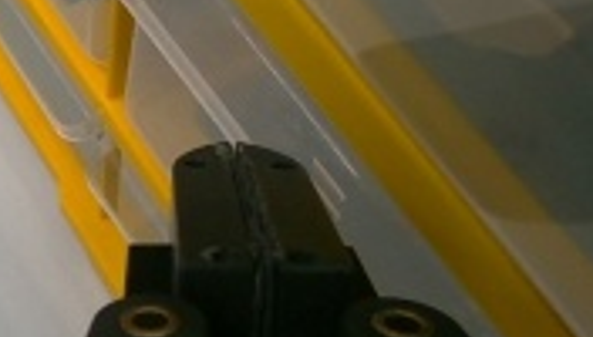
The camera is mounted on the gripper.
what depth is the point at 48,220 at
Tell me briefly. Estimated at 28.7 centimetres.
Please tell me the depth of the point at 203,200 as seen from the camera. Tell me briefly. Around 9.5 centimetres.
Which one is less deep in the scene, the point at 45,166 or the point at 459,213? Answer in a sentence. The point at 459,213 is closest.
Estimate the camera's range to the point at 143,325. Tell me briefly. Depth: 7.4 centimetres.
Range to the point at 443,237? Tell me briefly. About 8.9 centimetres.
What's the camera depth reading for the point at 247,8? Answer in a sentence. Its depth is about 10.2 centimetres.
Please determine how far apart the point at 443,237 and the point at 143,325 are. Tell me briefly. approx 3.6 centimetres
